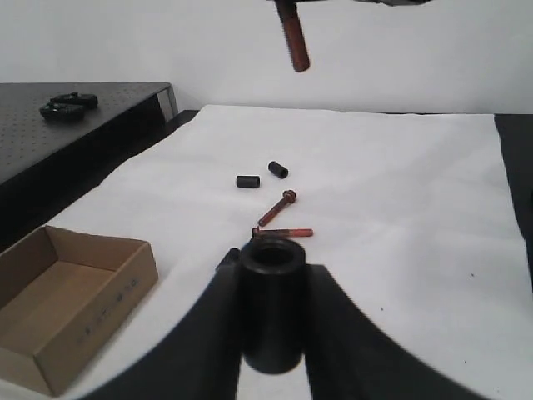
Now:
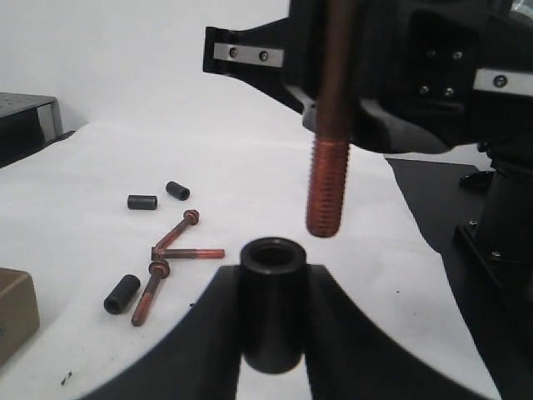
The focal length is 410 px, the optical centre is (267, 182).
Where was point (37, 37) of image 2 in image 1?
[150, 33]
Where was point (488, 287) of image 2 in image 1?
out of view
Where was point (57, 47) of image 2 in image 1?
[167, 39]
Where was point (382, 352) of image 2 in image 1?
on the gripper
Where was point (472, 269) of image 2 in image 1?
out of view
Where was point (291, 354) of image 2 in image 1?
on the gripper
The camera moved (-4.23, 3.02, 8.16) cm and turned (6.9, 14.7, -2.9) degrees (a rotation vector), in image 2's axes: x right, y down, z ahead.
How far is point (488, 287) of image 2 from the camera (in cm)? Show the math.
Same point in image 1: out of view, so can't triangulate
Estimated depth ≈ 41.0 cm
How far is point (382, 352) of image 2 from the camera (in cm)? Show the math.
Same point in image 1: it moves with the camera, so can't triangulate
Estimated depth ≈ 7.3 cm
